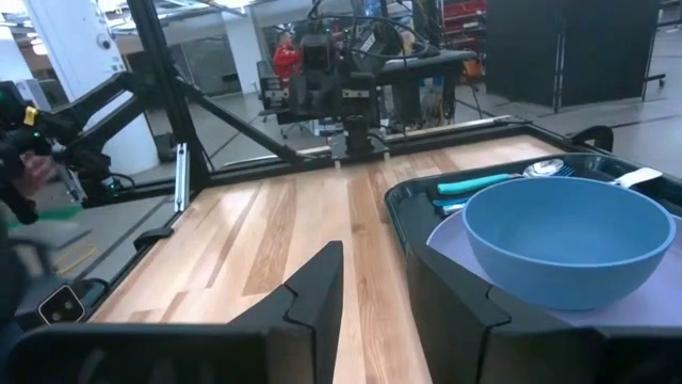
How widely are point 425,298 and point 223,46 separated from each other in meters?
4.619

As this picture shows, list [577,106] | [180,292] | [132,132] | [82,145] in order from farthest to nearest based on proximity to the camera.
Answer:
[577,106]
[132,132]
[82,145]
[180,292]

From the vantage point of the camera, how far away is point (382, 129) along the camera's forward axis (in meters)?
0.772

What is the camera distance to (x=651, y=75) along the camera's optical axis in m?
4.074

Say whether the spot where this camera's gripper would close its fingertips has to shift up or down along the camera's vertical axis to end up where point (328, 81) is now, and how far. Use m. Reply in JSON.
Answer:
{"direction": "up", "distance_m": 0.195}

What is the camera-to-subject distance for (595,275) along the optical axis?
0.745ft

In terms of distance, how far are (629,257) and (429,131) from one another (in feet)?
1.935

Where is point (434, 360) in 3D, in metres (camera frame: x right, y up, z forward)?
(0.022, -0.040, 0.083)

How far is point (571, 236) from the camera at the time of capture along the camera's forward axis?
1.088ft

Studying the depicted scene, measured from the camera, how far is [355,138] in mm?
746

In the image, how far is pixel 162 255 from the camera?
20.16 inches

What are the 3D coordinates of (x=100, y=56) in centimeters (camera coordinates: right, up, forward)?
(-220.0, 126.0, 311.2)

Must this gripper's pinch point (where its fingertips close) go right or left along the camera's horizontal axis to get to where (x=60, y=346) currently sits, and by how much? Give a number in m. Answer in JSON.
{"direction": "left", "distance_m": 0.040}

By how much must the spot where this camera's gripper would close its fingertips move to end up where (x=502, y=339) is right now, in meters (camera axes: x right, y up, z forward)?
(0.015, -0.004, -0.055)

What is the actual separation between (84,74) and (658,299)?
392.2cm

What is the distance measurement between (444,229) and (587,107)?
4.502 metres

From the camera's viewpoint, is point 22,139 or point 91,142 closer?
point 22,139

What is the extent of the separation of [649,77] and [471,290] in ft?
17.641

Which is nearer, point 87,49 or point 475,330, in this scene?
point 475,330

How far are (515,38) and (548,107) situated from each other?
90.9 centimetres

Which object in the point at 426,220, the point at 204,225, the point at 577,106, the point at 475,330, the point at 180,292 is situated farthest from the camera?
the point at 577,106

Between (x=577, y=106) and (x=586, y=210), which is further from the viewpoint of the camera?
(x=577, y=106)

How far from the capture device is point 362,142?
0.750 metres

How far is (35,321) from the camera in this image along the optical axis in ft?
1.120

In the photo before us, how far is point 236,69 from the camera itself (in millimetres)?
4198

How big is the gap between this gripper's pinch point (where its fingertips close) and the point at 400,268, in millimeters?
296

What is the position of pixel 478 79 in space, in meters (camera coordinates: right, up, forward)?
(1.887, 1.594, 4.767)
